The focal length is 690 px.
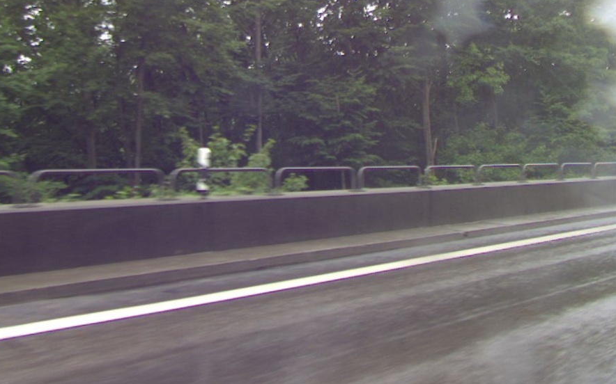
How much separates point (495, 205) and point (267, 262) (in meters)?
7.44

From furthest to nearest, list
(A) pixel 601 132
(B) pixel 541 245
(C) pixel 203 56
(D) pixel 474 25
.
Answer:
1. (D) pixel 474 25
2. (A) pixel 601 132
3. (C) pixel 203 56
4. (B) pixel 541 245

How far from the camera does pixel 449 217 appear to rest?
1383cm

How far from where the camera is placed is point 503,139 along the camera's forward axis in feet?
134

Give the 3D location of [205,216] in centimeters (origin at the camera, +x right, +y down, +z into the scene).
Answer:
(-140, 31, 928)

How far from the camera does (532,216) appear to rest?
15.1m

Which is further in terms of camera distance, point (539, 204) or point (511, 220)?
point (539, 204)

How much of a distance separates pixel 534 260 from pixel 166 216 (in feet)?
16.8

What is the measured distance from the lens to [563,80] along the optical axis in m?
42.3

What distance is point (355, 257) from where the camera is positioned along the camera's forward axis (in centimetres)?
1008

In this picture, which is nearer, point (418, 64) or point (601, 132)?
point (418, 64)

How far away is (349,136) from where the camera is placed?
31.4 metres

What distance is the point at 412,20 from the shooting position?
37.9 meters

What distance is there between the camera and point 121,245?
8.29m

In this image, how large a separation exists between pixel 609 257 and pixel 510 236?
94.4 inches

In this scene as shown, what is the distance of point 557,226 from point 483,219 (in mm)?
1491

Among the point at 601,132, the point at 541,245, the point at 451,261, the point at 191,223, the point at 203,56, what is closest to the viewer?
the point at 191,223

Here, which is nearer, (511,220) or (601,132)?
(511,220)

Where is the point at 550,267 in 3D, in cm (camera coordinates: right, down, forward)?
(311, 93, 959)

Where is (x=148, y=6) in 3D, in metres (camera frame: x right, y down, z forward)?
(-5.01, -5.58, 20.93)

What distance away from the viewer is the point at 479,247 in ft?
37.1

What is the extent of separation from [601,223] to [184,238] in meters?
9.77

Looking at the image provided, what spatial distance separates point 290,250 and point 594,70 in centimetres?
3399
